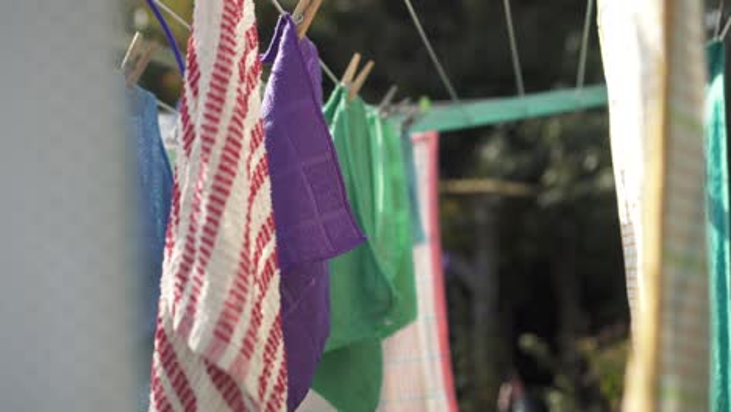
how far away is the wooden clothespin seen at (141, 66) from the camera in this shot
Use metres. 2.35 m
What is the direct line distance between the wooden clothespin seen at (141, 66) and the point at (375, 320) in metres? 0.53 m
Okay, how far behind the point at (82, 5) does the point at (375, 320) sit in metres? 0.78 m
